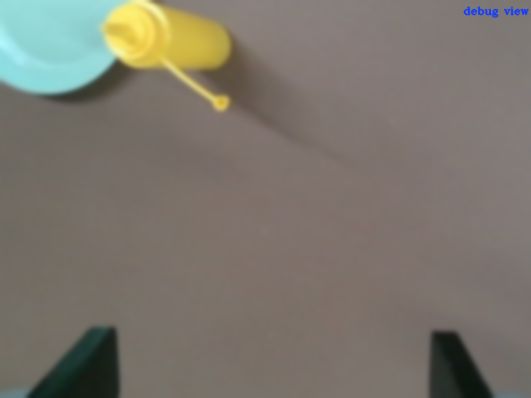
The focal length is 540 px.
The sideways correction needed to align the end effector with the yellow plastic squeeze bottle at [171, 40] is 94 mm to the left.
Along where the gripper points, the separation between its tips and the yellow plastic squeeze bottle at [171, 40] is 256 mm.
